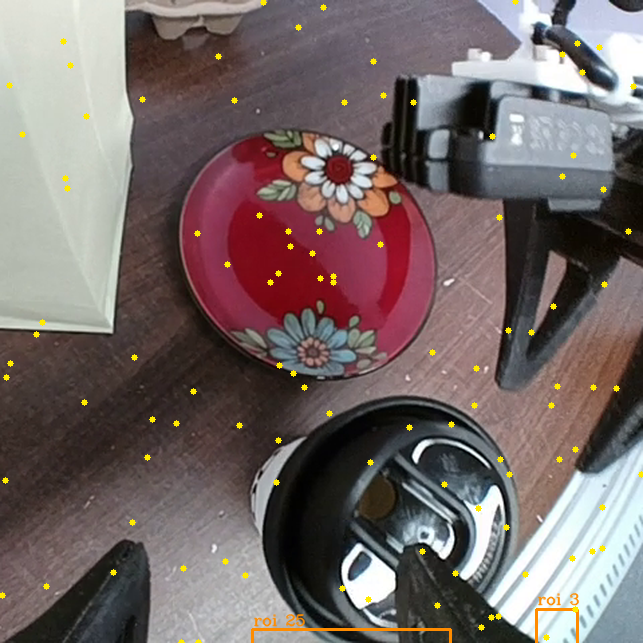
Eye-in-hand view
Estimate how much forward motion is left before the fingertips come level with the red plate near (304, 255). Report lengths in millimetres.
194 millimetres
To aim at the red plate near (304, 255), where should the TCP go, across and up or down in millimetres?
18 millimetres right, then 22 millimetres up
